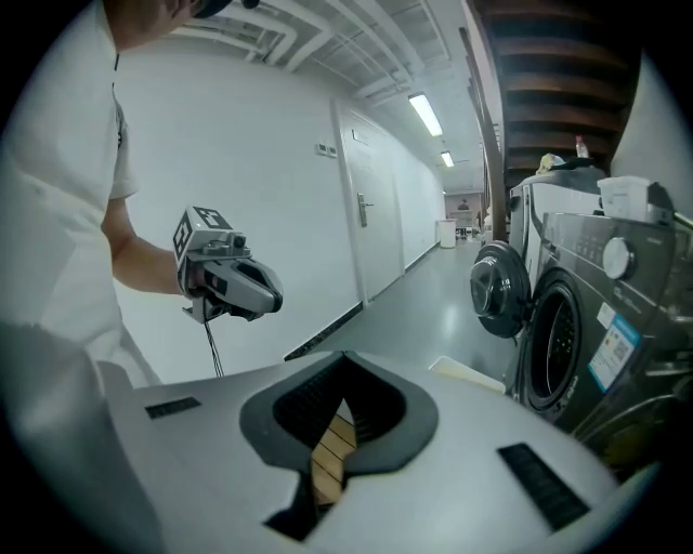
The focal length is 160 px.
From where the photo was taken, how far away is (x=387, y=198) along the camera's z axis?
1.98 meters

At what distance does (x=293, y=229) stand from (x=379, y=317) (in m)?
1.08

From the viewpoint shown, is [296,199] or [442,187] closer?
[296,199]

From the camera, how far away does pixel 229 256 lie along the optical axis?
200 millimetres

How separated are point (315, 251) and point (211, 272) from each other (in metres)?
1.05

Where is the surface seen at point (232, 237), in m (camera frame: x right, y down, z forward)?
(-0.166, -0.052, 0.204)

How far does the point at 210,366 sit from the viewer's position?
662 millimetres

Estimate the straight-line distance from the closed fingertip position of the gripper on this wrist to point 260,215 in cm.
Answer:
98.5

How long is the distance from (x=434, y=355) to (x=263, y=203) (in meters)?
1.45

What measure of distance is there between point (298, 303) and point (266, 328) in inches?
10.65

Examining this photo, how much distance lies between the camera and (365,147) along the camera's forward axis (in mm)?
1581

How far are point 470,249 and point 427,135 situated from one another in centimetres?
290.1

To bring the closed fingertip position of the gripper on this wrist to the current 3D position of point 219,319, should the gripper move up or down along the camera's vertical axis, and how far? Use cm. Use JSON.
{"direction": "down", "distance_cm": 19.3}

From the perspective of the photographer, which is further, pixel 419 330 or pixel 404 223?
pixel 404 223

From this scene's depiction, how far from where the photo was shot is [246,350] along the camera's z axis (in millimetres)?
825

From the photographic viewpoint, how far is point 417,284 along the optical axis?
6.921ft

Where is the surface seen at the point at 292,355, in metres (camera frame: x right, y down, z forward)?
(-0.391, 0.589, 1.063)

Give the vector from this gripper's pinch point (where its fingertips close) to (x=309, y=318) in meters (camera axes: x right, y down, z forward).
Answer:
(-0.282, 0.287, 1.074)

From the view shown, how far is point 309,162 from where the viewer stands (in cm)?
106.7

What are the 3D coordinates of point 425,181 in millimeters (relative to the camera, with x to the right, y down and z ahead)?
(1881, -2245, 3436)

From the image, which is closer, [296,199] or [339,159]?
[296,199]

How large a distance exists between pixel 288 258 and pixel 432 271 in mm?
2320

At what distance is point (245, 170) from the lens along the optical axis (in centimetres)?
74.7

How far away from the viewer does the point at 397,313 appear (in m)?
1.53

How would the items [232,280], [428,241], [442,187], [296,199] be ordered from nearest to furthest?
[232,280] < [296,199] < [428,241] < [442,187]

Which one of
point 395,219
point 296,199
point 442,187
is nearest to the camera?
point 296,199

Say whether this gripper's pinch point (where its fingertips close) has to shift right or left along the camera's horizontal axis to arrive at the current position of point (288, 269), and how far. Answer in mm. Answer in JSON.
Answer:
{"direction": "left", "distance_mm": 379}
